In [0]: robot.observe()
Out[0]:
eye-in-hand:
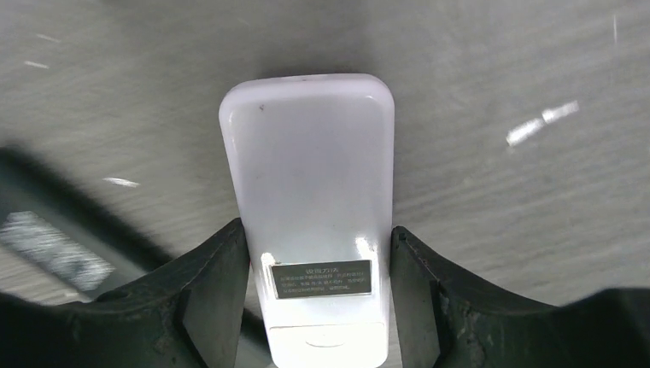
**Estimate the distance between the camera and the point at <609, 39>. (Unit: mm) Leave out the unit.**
123

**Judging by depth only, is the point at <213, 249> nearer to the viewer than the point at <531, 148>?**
Yes.

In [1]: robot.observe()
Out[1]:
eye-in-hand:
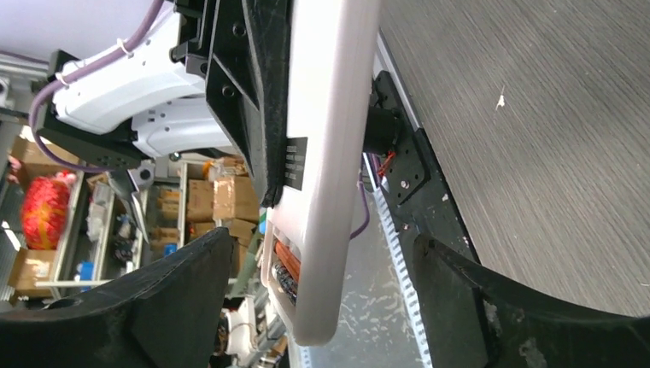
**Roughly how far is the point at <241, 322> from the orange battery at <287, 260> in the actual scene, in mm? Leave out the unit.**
1046

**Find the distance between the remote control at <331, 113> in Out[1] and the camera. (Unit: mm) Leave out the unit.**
105

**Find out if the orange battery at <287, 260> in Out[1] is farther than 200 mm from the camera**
No.

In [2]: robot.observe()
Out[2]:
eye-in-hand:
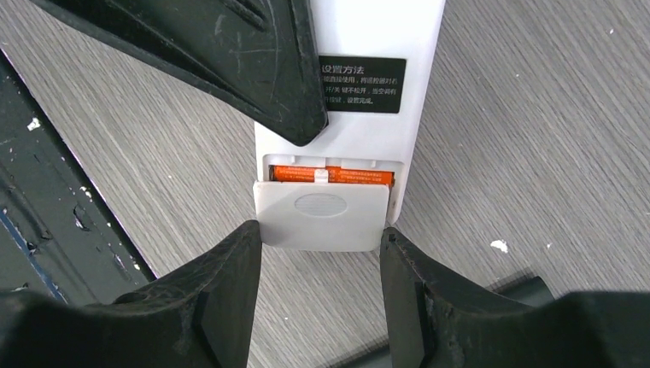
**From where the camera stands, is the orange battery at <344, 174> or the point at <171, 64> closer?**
point at <171, 64>

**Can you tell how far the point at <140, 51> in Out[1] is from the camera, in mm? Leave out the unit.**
312

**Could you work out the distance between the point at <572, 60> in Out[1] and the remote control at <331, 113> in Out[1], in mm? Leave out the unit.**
281

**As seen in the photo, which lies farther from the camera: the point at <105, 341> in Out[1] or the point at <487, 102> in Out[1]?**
point at <487, 102> in Out[1]

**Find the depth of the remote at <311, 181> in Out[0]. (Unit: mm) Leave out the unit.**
121

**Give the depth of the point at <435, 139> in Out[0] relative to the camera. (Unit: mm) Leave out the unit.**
140

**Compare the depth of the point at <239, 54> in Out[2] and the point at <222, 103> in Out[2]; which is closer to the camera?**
point at <239, 54> in Out[2]

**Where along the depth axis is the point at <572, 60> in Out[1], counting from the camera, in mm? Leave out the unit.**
291

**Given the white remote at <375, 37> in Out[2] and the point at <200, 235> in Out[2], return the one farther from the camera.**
point at <200, 235> in Out[2]

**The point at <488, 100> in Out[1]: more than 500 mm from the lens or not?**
No.

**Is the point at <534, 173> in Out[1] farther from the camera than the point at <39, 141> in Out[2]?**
Yes.

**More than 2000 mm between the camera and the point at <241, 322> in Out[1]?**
No.

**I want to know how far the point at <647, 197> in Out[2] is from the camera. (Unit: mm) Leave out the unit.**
203

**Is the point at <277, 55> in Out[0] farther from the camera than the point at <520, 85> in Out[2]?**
No.

